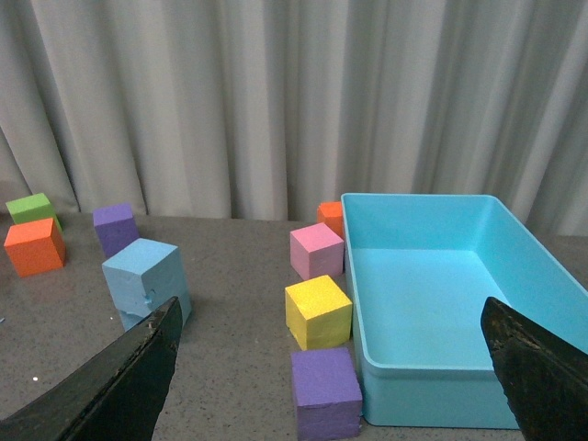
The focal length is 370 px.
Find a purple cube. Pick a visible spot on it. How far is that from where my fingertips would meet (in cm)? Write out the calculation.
Where the fingertips would meet: pixel (323, 307), depth ≈ 10.0 cm
Purple cube: pixel (325, 390), depth ≈ 32.1 cm
Forward = object depth - fingertip depth = 32.1 - 10.0 = 22.1 cm
Right of the fingertips ≈ 2.0 cm
Down from the fingertips ≈ 12.4 cm
Total distance = √(forward² + right² + down²) = √(22.1² + 2.0² + 12.4²) = 25.4 cm
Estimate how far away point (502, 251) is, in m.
0.527
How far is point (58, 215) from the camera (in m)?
0.731
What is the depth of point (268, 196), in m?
0.698
